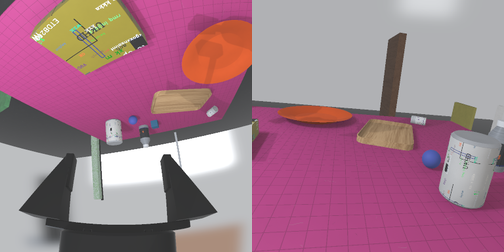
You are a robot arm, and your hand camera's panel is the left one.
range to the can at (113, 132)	695 mm.
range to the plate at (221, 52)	345 mm.
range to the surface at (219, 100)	631 mm.
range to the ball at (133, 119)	686 mm.
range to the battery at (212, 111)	683 mm.
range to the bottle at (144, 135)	815 mm.
